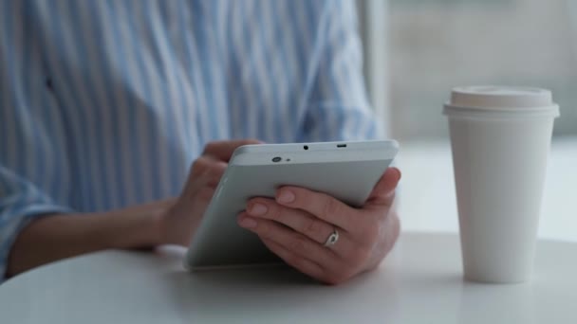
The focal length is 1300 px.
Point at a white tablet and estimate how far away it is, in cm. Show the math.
Position in the image: (272, 174)
Edges: (187, 252), (392, 140)
Size in the image = sqrt((392 - 187)**2 + (252 - 140)**2) = 234 px
Real size ~ 18.1 cm
Distance = focal length * real size / size in the image = 1300 * 18.1 / 234 = 100.6 cm
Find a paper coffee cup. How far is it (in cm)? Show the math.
Position in the image: (498, 175)
Edges: (496, 281), (500, 86)
Size in the image = sqrt((500 - 496)**2 + (281 - 86)**2) = 195 px
Real size ~ 15.7 cm
Distance = focal length * real size / size in the image = 1300 * 15.7 / 195 = 104.7 cm
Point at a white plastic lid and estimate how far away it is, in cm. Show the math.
Position in the image: (500, 101)
Edges: (447, 102), (558, 106)
Size in the image = sqrt((558 - 447)**2 + (106 - 102)**2) = 111 px
Real size ~ 8.8 cm
Distance = focal length * real size / size in the image = 1300 * 8.8 / 111 = 103.1 cm
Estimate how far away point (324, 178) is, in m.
1.008
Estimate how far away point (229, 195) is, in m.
1.023
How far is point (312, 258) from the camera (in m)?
1.072
